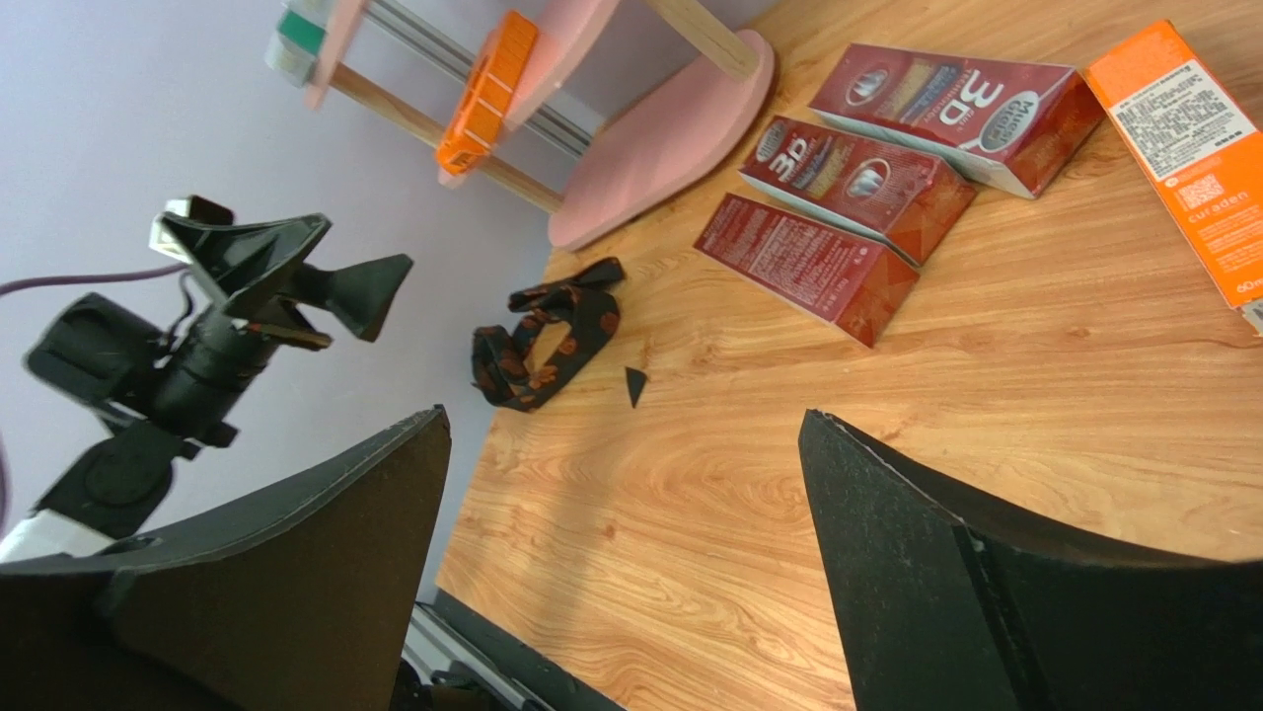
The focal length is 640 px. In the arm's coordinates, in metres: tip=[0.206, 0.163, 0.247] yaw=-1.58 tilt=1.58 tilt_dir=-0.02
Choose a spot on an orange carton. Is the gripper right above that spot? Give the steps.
Orange carton: at (1190, 134)
Going straight down, the gripper lands at: (1069, 627)
Offset right in the picture ≈ 0.136 m
Offset up in the picture ≈ 0.164 m
Picture right, in the arm's axes = (cos(yaw), sin(yaw)) = (cos(-1.58), sin(-1.58)) = (-0.009, -1.000)
Picture up, in the arm's axes = (-sin(yaw), cos(yaw)) = (1.000, -0.009)
Move = offset right × picture right + offset up × picture up = 0.136 × (-0.009, -1.000) + 0.164 × (1.000, -0.009) = (0.163, -0.137) m
Goal = tip + move = (0.206, 0.163) + (0.163, -0.137) = (0.369, 0.026) m
Distance to move = √(0.163² + (-0.137)²) = 0.213 m
Lined up (within 0.02 m)? 0.213 ≥ 0.02, so no
